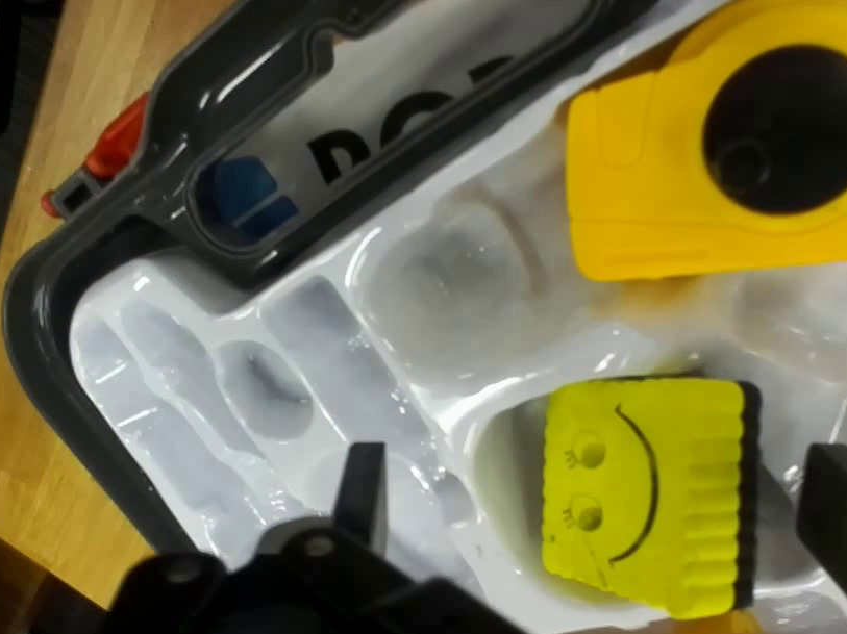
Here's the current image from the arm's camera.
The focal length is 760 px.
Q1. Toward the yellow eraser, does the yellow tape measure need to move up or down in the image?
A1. down

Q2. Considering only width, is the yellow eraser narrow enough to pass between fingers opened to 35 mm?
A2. nope

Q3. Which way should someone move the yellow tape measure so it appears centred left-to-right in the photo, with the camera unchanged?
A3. left

